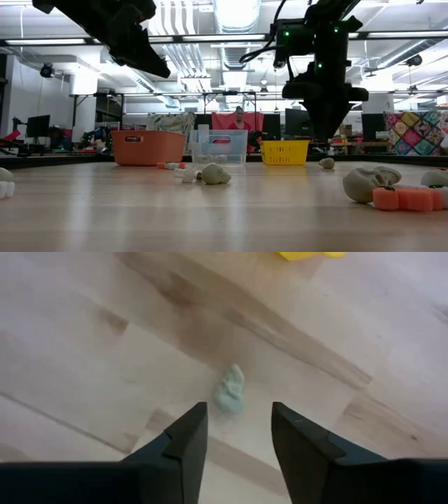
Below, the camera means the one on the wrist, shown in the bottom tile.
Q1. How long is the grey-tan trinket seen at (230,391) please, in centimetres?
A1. About 3.5 cm, I think.

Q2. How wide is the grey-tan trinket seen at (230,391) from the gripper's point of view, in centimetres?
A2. About 2.0 cm across.

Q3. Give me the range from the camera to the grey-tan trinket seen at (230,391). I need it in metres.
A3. It's about 0.165 m away.

